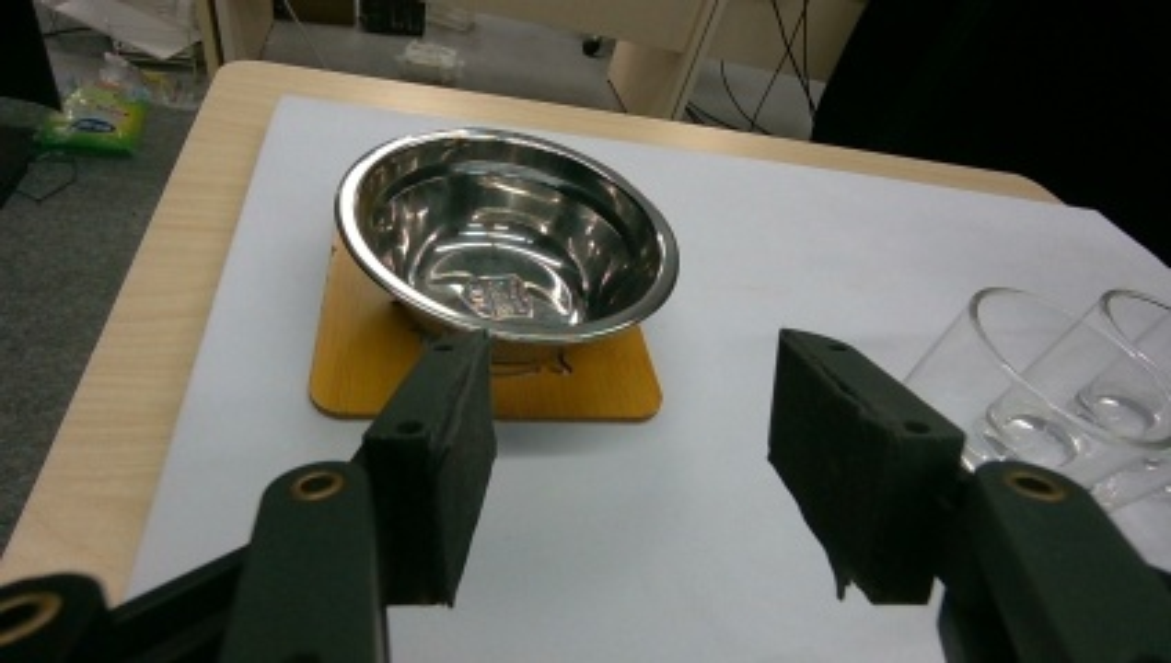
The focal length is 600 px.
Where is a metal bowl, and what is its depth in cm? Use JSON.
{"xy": [509, 238], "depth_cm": 29.1}
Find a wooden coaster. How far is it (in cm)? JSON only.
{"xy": [603, 390], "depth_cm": 25.2}
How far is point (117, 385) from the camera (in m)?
0.224
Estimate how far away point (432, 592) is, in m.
0.074
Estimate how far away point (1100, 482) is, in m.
0.202
